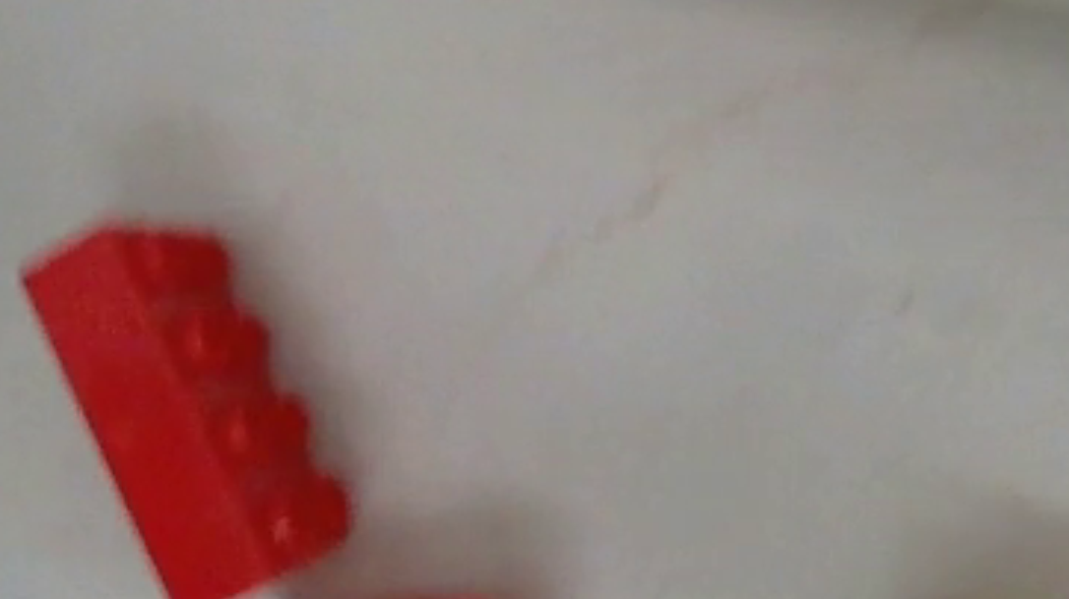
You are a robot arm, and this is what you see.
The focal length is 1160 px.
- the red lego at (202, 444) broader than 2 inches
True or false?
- false
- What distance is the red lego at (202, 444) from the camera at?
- Around 7 inches.
